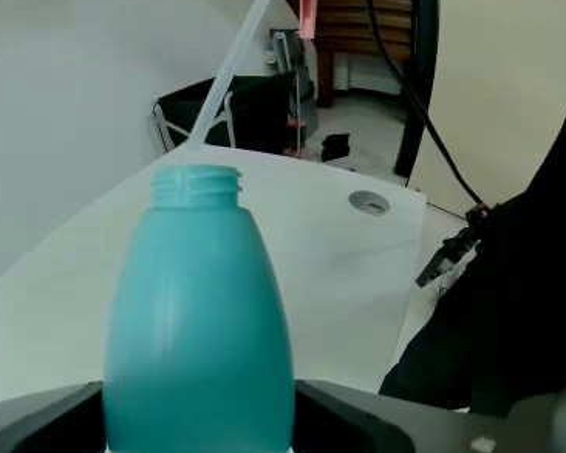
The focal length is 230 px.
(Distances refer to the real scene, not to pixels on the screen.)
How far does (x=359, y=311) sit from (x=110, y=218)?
0.425m

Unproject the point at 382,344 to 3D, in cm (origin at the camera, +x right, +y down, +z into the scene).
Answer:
(10.5, 11.0, 21.9)

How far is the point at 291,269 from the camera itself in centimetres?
28.0

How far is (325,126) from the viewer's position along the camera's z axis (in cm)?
297.5

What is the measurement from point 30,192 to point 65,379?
1009mm

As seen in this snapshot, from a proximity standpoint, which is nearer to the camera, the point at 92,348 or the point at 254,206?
the point at 92,348

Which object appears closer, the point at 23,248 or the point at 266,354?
the point at 266,354

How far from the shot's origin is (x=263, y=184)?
427 mm

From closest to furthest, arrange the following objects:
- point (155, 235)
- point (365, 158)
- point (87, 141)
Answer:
point (155, 235)
point (87, 141)
point (365, 158)

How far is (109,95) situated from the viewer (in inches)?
34.44

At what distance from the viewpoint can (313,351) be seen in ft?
0.677

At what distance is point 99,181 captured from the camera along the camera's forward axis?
3.071 ft

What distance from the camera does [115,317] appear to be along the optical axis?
0.166 feet

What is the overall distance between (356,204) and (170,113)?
1.124m

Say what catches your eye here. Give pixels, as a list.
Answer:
- thin clear dip tube (231, 56)

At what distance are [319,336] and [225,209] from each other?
0.652 ft

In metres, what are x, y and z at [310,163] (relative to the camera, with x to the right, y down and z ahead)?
(0.057, -0.128, 0.499)

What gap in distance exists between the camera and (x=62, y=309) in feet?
0.657
